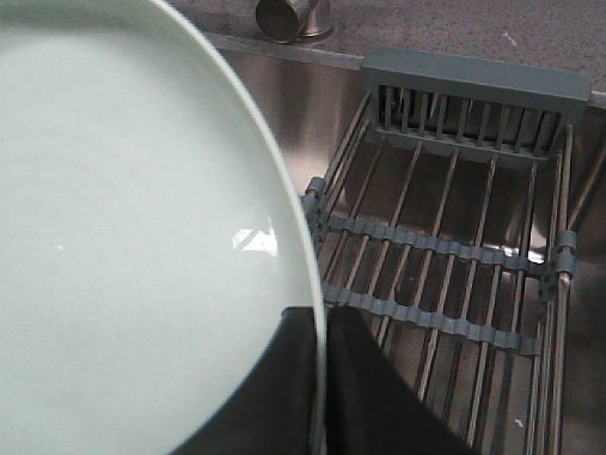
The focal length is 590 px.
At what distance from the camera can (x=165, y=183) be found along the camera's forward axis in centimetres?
15.4

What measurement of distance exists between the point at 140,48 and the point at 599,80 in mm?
455

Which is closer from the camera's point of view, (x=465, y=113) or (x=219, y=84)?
(x=219, y=84)

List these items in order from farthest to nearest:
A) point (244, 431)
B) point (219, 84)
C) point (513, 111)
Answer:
point (513, 111)
point (219, 84)
point (244, 431)

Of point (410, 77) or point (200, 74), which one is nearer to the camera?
point (200, 74)

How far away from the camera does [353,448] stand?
73mm

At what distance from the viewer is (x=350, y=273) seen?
45.0 cm

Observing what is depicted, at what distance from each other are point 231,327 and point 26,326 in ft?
0.187

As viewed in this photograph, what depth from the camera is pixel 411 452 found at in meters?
0.071

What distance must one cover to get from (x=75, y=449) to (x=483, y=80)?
44.6 cm

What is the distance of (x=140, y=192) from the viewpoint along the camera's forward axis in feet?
0.510

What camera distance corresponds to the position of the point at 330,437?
9.8cm

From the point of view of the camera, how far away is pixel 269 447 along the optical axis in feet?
0.236

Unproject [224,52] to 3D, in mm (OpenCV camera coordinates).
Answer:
(-78, -175, 594)

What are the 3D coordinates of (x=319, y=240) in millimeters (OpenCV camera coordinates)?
(13, 10, 460)

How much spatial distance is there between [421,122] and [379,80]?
56 millimetres

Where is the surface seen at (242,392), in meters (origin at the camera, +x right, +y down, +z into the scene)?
(-0.008, 0.023, 0.086)

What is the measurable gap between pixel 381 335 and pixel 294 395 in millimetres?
348

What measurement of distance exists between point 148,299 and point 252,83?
1.574ft

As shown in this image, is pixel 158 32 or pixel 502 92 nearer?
pixel 158 32

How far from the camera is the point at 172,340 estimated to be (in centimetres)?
15.2

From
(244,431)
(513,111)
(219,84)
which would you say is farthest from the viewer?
(513,111)

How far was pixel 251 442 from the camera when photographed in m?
0.073
